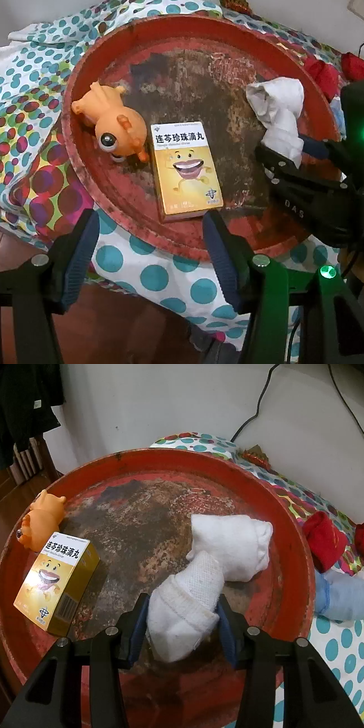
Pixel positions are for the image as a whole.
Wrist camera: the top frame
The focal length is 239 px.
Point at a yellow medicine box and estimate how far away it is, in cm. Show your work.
Position in the image: (185, 169)
Endpoints: (154, 174), (214, 164)
Size in pixels = sqrt((214 - 154)^2 + (174 - 164)^2) = 61 px
Physical size: about 5.3 cm
Distance = focal length * physical size / size in pixels = 239 * 5.3 / 61 = 20.8 cm
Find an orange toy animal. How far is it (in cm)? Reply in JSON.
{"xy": [115, 122], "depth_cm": 19.1}
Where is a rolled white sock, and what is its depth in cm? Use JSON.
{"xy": [274, 103], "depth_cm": 23.2}
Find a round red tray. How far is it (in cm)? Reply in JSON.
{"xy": [76, 83], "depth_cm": 23.3}
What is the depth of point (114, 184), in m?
0.220
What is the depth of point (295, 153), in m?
0.209
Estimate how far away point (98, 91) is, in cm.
20.9
